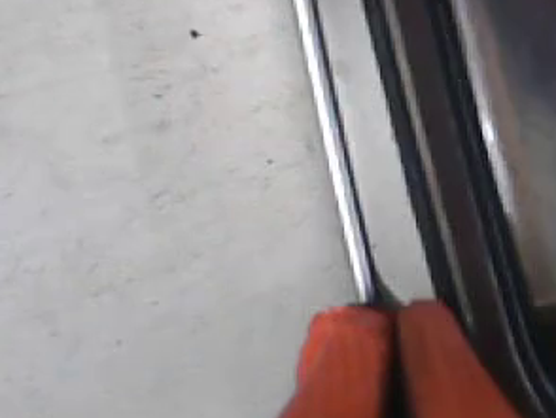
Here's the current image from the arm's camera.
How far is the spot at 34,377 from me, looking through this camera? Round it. ~18 cm.
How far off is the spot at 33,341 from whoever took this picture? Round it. ~18 cm.
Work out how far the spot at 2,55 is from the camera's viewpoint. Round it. ~18 cm.
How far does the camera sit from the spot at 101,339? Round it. ~19 cm.
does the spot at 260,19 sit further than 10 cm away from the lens Yes.
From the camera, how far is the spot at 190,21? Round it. ~19 cm.
